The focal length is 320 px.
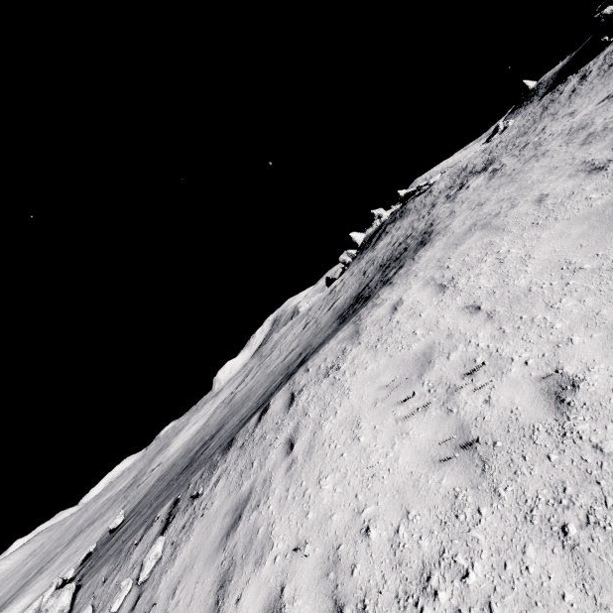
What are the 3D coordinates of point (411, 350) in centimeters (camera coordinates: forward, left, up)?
(580, -191, -81)

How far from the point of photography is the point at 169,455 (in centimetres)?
2026

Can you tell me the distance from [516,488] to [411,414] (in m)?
1.65

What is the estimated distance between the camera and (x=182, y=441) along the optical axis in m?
21.2

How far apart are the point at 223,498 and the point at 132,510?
11.9 m

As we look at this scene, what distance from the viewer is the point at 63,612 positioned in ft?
23.7

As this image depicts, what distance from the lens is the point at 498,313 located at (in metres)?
5.13

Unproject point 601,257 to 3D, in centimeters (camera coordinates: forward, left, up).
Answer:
(454, -422, 70)

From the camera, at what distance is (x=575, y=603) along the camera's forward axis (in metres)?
2.21

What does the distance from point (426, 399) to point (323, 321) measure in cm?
1328

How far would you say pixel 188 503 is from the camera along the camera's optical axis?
722 cm

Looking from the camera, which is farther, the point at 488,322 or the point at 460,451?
the point at 488,322

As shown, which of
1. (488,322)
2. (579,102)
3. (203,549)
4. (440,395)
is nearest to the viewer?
(440,395)

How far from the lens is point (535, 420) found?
11.1ft

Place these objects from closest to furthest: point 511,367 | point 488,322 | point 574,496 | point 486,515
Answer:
point 574,496 < point 486,515 < point 511,367 < point 488,322

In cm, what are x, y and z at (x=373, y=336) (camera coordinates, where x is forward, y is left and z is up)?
(706, -149, -68)

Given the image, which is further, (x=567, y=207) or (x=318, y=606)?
(x=567, y=207)

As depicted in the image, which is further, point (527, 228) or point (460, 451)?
point (527, 228)

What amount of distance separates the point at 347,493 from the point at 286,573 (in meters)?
1.17

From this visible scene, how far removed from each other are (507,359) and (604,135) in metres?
8.40

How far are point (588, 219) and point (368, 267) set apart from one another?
622 inches

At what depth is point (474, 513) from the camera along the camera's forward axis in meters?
3.09

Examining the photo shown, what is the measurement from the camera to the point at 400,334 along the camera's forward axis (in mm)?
6452
